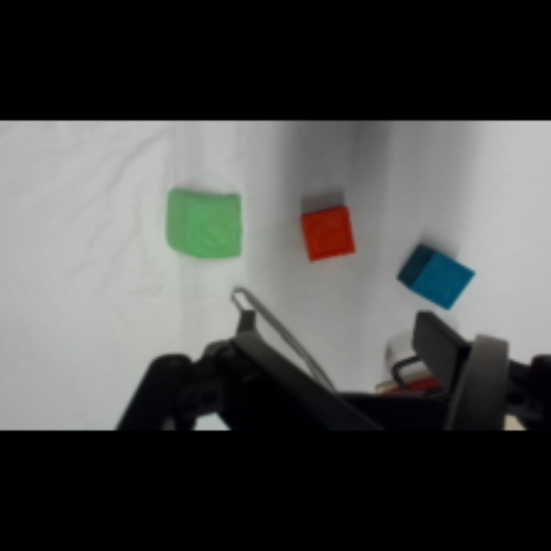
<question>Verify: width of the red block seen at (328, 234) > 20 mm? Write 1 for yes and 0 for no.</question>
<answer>1</answer>
